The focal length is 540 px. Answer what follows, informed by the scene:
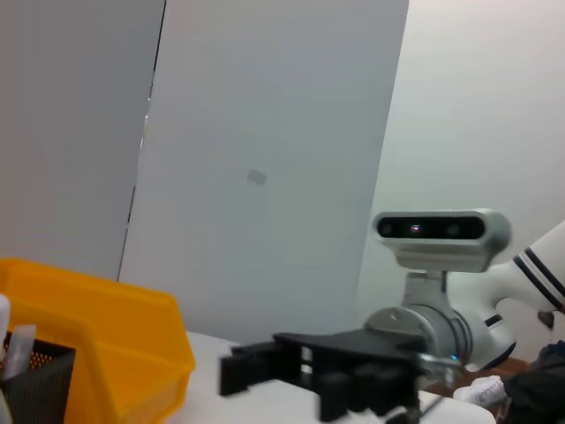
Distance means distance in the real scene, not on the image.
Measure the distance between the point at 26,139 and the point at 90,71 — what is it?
0.502ft

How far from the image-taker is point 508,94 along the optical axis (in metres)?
2.46

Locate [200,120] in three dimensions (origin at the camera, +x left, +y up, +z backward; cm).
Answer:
(12.8, 16.0, -91.0)

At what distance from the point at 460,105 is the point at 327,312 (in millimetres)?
1875

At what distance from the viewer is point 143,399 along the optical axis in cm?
41.7

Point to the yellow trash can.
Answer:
(97, 344)

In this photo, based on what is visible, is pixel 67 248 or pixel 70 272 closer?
pixel 70 272

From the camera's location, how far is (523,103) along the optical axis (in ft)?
8.06

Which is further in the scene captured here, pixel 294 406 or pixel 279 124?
pixel 279 124

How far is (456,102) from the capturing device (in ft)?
8.14

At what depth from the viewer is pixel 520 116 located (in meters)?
2.46

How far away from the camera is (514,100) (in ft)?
8.07

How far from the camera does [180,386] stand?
487mm

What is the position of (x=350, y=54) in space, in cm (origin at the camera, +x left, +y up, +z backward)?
(-12.3, 26.7, -89.9)

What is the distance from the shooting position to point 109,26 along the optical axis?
76.9cm

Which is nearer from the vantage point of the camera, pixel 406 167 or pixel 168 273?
pixel 168 273

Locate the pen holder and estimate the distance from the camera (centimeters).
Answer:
(30, 383), 30.4 centimeters

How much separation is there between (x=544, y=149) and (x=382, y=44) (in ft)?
6.16

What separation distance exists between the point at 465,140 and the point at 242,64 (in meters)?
1.83
